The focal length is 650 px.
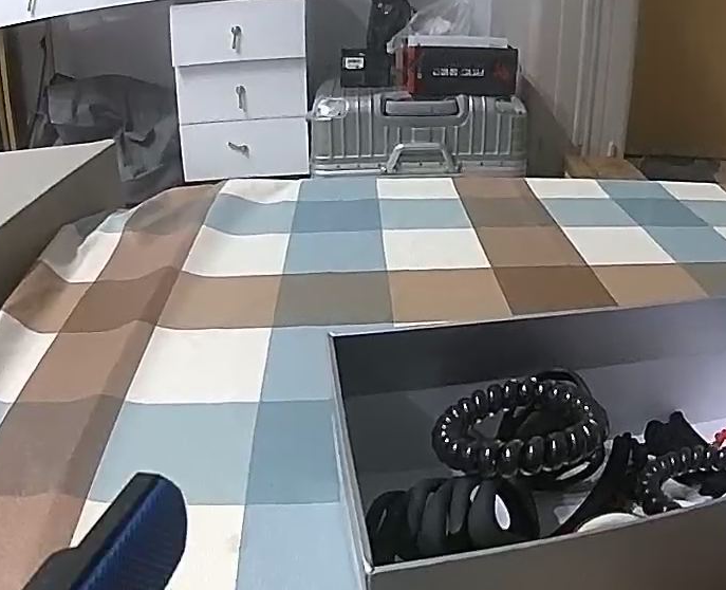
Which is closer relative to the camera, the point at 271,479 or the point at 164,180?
the point at 271,479

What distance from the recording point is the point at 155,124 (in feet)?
5.903

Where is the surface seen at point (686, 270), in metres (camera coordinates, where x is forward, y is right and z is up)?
(0.389, 0.211, 0.017)

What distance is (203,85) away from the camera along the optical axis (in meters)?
1.553

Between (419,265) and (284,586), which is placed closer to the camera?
(284,586)

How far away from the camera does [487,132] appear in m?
1.359

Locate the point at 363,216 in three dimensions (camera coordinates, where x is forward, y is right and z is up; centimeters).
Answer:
(47.5, 0.0, 5.7)

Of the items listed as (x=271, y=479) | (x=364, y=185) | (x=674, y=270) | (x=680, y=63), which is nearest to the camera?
(x=271, y=479)

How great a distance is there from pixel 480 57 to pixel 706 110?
47.39 inches

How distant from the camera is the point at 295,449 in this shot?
253 mm

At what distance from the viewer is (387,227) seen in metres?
0.457

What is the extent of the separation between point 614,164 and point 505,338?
1435 millimetres

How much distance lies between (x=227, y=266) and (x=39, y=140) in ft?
5.344

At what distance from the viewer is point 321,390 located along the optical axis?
0.945ft

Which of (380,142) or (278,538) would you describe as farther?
(380,142)

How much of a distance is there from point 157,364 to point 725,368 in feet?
0.854

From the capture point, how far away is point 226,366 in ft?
1.012

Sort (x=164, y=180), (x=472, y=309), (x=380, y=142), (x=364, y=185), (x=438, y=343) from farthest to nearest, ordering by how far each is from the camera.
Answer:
(x=164, y=180) → (x=380, y=142) → (x=364, y=185) → (x=472, y=309) → (x=438, y=343)

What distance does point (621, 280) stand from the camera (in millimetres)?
378

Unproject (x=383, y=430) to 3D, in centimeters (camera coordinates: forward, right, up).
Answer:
(22.3, 0.6, -4.7)

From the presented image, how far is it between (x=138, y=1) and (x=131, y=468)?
1482 mm

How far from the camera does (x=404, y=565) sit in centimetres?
12.6

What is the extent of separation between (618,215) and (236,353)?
1.042ft
